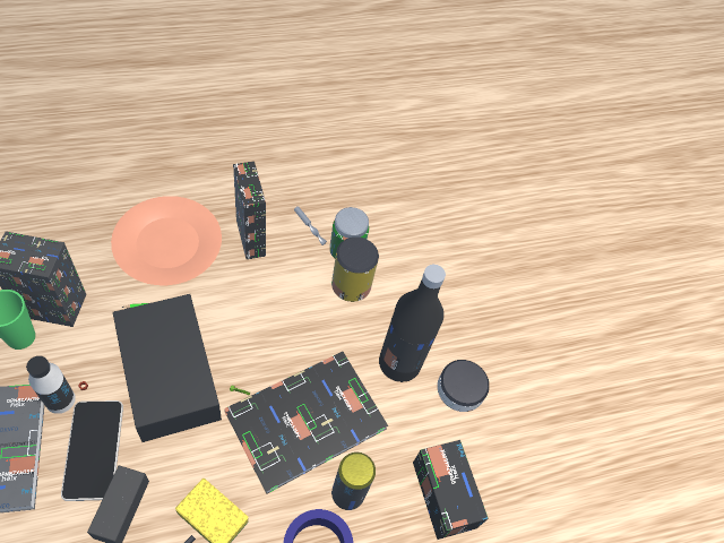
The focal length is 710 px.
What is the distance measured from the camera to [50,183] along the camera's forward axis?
1.363m

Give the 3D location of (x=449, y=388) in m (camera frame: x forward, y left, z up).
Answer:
(1.200, -0.147, -0.197)

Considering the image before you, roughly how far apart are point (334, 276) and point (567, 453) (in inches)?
19.64

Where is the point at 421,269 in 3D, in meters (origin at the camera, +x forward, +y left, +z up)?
(1.359, -0.113, 0.003)

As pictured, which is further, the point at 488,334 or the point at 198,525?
the point at 488,334

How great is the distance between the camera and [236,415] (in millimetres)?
1152

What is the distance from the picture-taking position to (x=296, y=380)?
3.922ft

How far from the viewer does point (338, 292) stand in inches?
50.79

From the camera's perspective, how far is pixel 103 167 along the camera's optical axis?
4.582 feet

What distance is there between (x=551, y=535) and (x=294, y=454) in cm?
42.5

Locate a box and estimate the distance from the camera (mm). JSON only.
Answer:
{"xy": [42, 277], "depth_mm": 1079}

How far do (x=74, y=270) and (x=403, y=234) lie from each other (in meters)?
0.601

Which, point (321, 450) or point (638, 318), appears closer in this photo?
point (321, 450)

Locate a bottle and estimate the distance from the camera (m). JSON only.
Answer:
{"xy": [50, 385], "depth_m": 1.055}

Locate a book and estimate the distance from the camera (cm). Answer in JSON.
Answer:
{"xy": [304, 421], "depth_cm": 116.0}

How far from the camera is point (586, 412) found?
1.245 metres

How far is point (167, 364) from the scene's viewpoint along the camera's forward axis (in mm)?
1127

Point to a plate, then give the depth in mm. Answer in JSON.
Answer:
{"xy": [166, 240], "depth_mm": 1323}

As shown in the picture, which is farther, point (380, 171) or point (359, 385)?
point (380, 171)

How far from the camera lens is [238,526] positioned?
105.2cm

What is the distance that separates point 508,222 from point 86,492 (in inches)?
35.79
